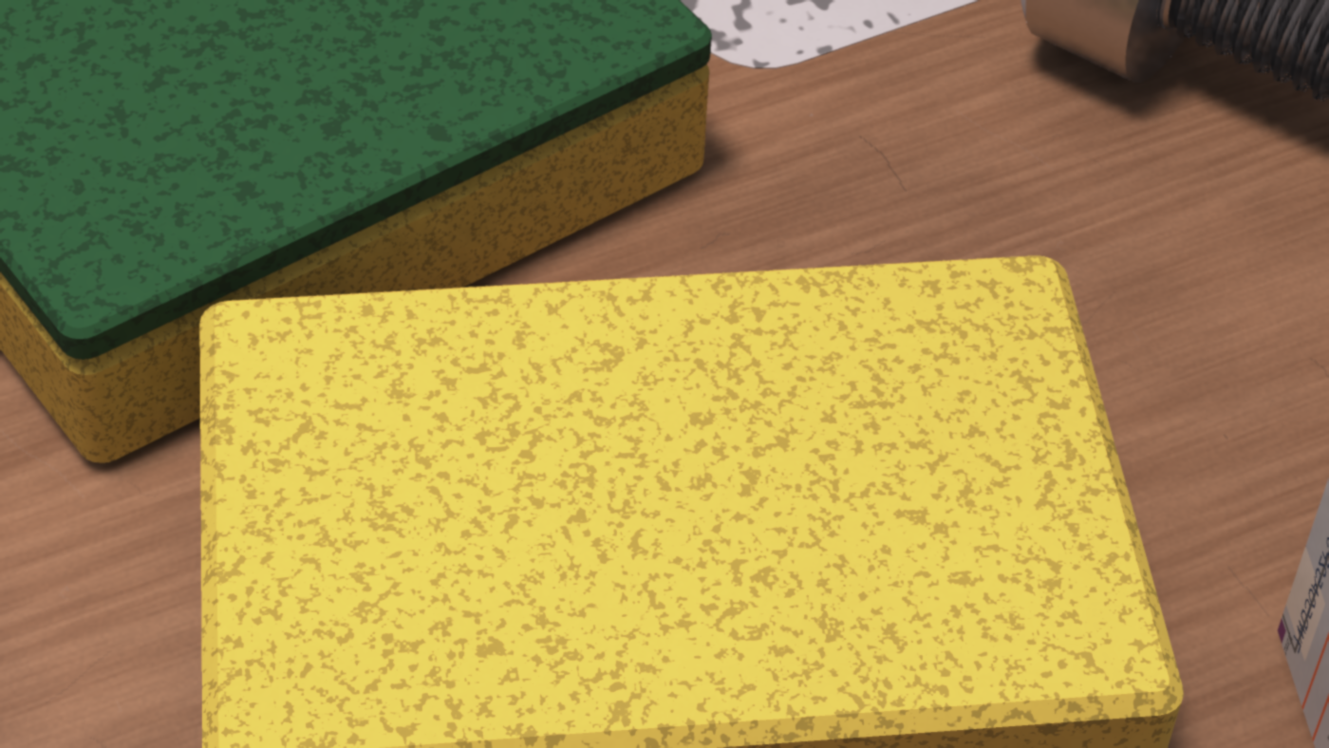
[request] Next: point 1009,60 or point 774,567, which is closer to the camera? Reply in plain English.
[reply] Should be point 774,567.
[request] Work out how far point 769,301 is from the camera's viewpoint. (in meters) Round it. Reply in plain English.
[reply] It's 0.37 m away.
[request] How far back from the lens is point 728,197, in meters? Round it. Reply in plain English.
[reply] Point 728,197 sits about 0.42 m away.
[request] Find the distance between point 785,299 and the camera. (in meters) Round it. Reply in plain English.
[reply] Point 785,299 sits about 0.37 m away.
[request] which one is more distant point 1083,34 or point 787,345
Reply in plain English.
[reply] Point 1083,34 is farther.
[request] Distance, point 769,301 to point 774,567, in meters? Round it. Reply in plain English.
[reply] They're about 0.04 m apart.
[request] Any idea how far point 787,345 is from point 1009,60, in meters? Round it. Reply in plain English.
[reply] It comes to 0.10 m.
